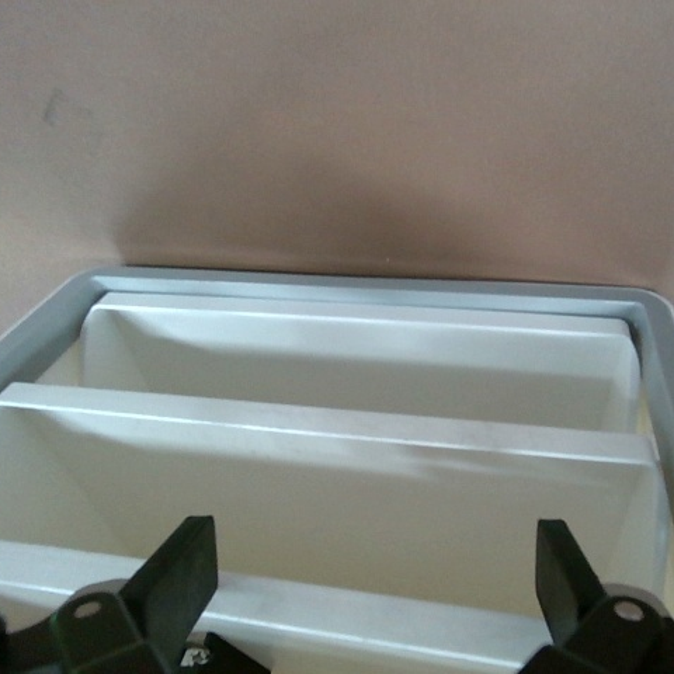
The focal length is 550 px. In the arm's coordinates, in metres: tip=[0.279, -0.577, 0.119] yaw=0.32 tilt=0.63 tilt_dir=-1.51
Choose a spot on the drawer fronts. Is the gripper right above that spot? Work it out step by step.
Drawer fronts: pixel (365, 368)
Where the gripper would land: (399, 454)
Offset right in the picture ~ -0.032 m
Offset up in the picture ~ -0.029 m (measured in the arm's xy plane; from this camera angle, the point appears above the landing spot)
Picture right, in the arm's axes = (cos(yaw), sin(yaw)) = (cos(0.32), sin(0.32)) = (0.949, 0.315)
Picture up, in the arm's axes = (-sin(yaw), cos(yaw)) = (-0.315, 0.949)
Move = offset right * picture right + offset up * picture up = -0.032 * (0.949, 0.315) + (-0.029) * (-0.315, 0.949) = (-0.021, -0.038) m
New position = tip + move = (0.279, -0.577) + (-0.021, -0.038) = (0.258, -0.615) m
Distance to move = sqrt((-0.021)**2 + (-0.038)**2) = 0.043 m
Lined up (within 0.02 m)? 0.043 >= 0.02, so no
